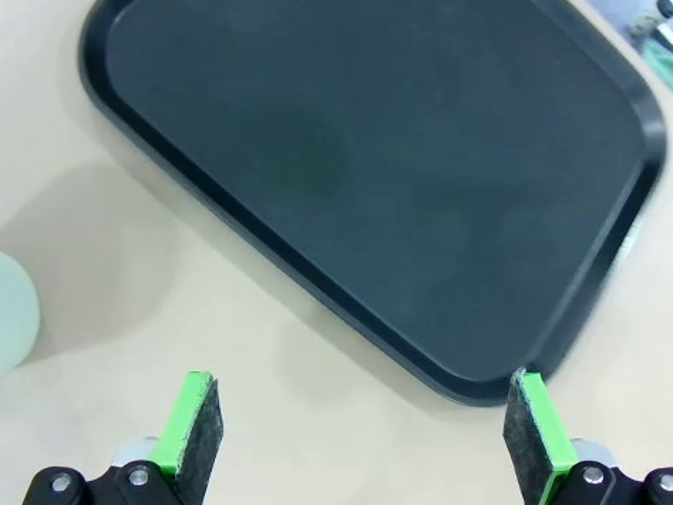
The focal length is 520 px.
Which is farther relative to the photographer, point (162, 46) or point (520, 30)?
point (520, 30)

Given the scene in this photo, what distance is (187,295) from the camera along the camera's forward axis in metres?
0.26

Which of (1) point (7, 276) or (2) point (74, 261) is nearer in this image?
(1) point (7, 276)

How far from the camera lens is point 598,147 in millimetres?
306

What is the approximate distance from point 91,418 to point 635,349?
1.106 ft

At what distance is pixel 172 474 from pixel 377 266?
193 mm

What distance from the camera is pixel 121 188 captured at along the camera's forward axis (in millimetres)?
256

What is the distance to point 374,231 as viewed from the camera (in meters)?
0.28

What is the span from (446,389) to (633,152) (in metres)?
0.21

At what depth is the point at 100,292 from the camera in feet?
0.82

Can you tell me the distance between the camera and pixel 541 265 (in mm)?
291

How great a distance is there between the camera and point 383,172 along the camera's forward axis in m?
0.28

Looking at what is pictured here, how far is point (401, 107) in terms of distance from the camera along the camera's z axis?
0.933 feet

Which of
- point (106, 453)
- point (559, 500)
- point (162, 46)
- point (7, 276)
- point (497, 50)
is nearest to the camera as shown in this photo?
point (559, 500)

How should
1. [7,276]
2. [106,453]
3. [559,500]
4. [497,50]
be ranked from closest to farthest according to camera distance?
[559,500], [7,276], [106,453], [497,50]

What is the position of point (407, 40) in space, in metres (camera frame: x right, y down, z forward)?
(0.042, -0.128, 0.289)

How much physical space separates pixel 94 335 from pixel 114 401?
0.04 metres

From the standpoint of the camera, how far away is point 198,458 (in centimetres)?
10.7

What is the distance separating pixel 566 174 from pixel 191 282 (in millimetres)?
234

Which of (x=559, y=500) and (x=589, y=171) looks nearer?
(x=559, y=500)

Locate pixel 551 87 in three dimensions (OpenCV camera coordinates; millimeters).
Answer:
(141, -108, 304)

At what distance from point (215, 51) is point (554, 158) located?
0.21 metres

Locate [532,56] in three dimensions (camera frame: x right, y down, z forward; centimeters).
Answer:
(12.9, -12.9, 30.3)
